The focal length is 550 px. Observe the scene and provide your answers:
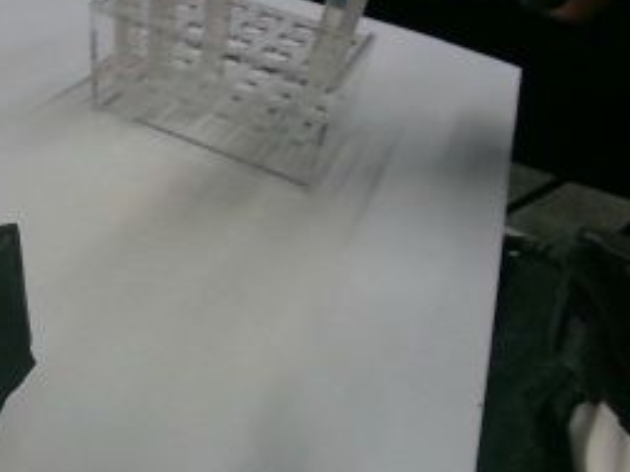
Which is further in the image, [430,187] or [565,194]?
[565,194]

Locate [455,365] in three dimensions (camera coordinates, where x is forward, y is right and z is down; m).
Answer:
(0.257, 0.062, 0.058)

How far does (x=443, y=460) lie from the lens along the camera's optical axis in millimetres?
220

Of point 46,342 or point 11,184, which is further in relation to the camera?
point 11,184

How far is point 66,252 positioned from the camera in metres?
0.25

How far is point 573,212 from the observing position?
145.1 cm

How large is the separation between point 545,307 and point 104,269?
260mm

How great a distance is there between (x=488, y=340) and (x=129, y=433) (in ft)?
0.56

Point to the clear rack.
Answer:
(234,86)

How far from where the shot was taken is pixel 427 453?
0.22 m

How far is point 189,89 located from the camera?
31.8cm

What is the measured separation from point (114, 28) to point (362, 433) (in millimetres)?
257

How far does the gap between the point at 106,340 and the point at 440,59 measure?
41.8 cm

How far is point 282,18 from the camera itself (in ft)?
1.12

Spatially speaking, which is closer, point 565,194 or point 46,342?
point 46,342

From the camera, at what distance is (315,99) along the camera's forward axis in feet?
0.97

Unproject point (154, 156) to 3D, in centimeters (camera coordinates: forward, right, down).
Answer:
(32.1, -9.7, -4.8)

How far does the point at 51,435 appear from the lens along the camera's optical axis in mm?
187
